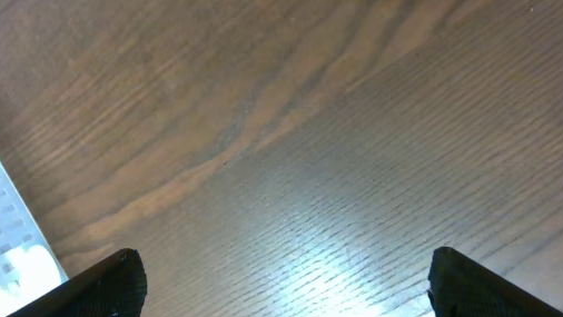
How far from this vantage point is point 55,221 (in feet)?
0.965

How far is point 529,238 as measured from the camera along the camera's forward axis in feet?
0.788

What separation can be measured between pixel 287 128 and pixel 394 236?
106mm

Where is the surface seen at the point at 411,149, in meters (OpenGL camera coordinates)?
(0.087, 0.006, -0.241)

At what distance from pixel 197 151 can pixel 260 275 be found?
104mm

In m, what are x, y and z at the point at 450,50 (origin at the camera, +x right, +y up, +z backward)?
(0.107, 0.068, -0.226)

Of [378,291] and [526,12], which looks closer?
[526,12]

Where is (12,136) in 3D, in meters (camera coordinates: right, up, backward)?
(-0.216, 0.018, -0.286)

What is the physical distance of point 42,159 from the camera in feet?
0.937

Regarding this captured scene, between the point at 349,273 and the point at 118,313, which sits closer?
the point at 118,313

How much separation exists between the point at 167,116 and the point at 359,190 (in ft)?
0.486

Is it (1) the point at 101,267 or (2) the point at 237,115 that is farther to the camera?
(2) the point at 237,115

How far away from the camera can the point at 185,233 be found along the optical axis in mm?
278

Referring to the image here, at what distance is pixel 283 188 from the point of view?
0.260 metres

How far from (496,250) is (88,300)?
255 millimetres

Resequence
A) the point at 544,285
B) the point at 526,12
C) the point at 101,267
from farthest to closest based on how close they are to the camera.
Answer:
the point at 544,285, the point at 526,12, the point at 101,267

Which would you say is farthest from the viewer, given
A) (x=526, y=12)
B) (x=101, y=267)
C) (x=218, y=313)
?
(x=218, y=313)

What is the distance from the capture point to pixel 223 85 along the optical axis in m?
0.252

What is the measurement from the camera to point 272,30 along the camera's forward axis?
240 millimetres

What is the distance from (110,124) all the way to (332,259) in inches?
7.61

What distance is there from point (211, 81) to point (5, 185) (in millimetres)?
191

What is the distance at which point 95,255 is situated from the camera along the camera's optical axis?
0.965 feet

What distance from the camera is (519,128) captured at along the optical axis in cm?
22.8
